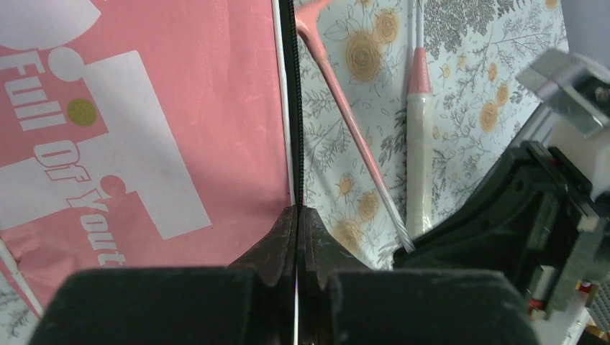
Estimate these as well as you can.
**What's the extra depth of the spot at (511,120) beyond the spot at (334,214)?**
139 mm

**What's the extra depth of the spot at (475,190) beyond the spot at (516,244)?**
215 mm

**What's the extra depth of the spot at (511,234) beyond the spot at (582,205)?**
31 mm

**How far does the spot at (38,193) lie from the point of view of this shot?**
165 mm

